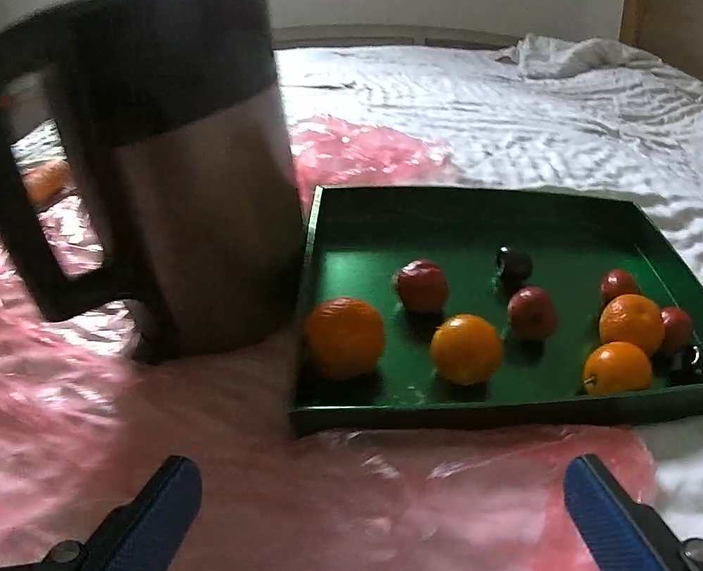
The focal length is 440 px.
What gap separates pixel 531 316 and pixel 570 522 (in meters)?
0.131

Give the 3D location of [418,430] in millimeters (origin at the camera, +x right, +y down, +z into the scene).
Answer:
(31, 67, 193)

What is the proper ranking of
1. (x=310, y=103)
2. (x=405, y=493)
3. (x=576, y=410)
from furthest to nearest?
(x=310, y=103) → (x=576, y=410) → (x=405, y=493)

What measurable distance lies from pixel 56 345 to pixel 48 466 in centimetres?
10.6

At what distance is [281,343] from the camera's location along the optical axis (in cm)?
27.2

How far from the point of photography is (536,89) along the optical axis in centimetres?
88.5

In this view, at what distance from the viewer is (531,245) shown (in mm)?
341

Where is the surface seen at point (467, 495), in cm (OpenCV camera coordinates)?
(4.9, 8.8, 16.4)

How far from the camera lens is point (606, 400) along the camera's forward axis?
18.9 cm

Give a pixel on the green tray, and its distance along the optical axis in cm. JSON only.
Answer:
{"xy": [642, 406], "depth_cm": 19.0}

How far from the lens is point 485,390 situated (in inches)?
9.00

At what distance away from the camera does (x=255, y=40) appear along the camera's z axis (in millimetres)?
189

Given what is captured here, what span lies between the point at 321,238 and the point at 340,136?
0.584ft

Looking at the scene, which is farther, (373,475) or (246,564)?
(373,475)

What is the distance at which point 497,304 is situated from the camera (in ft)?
0.932

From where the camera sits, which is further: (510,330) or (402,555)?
(510,330)

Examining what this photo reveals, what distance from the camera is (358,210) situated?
0.366 m

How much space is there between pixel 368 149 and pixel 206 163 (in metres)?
0.290
